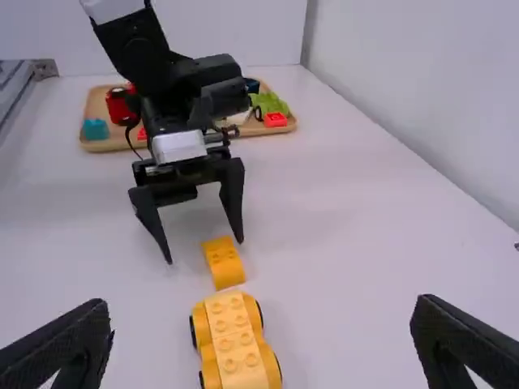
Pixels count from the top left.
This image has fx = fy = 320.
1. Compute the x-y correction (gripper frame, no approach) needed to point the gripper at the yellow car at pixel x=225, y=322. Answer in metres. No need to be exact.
0.03 metres to the left and 0.12 metres down
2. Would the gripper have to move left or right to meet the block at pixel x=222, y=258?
Left
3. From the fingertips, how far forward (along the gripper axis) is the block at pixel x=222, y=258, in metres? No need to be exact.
Approx. 0.20 metres
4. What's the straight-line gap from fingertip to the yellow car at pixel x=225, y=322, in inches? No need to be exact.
Approx. 7 inches
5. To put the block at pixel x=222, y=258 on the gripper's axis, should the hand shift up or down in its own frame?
Down
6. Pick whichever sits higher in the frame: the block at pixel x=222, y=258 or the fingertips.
The block at pixel x=222, y=258
